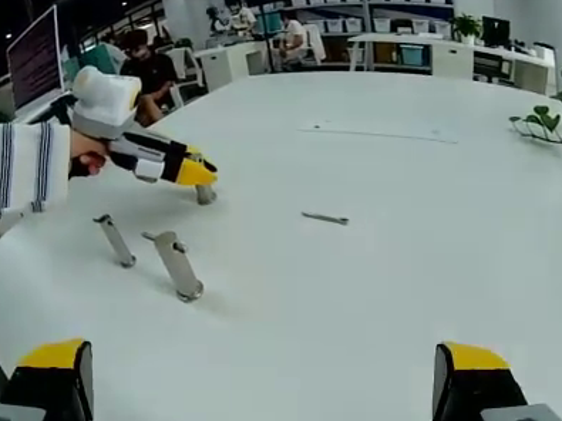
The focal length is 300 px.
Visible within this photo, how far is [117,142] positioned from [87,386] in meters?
0.27

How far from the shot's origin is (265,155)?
1.551 feet

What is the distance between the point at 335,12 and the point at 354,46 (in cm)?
249.4

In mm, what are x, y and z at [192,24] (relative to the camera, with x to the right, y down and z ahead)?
(-1693, -3817, 5133)

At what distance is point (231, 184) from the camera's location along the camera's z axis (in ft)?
1.35

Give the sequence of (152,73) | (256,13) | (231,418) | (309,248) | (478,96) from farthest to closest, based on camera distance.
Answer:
(256,13) → (152,73) → (478,96) → (309,248) → (231,418)

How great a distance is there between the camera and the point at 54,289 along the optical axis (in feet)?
0.89

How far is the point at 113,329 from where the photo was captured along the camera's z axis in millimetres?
225

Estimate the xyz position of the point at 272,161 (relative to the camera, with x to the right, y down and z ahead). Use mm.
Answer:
(-12, -74, 451)

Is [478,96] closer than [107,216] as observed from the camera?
No

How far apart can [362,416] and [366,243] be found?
6.40 inches

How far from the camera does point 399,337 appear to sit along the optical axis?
0.20 meters

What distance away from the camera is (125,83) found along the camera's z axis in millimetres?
269

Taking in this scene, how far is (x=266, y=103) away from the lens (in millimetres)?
739

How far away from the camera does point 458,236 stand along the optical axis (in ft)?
0.88

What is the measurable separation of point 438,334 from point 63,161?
1.271ft

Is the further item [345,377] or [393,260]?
[393,260]

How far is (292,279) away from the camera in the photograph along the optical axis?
0.26 meters

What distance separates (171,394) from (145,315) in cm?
8.5

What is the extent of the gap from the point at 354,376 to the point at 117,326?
0.20 metres

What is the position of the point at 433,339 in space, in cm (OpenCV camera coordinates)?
(11.4, 9.2, 18.7)

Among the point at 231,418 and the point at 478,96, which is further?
the point at 478,96

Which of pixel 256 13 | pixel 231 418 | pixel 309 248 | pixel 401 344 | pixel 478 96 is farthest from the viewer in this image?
pixel 256 13
